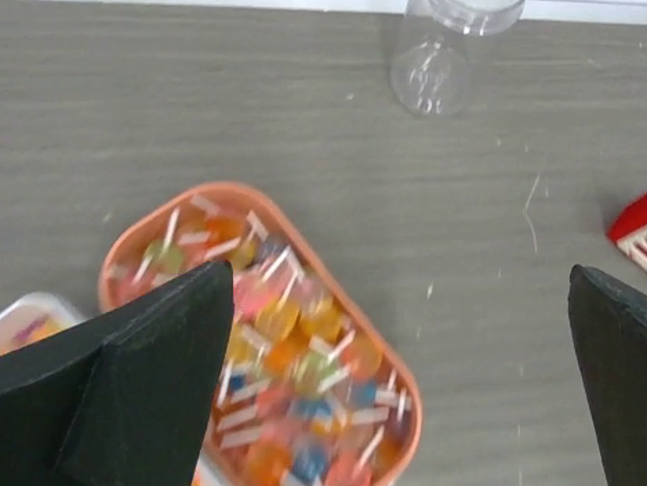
**Question:** The gripper tips — how far from the orange tray at [228, 193]? No need to be exact. Don't use digits.
**Answer:** Twenty-one centimetres.

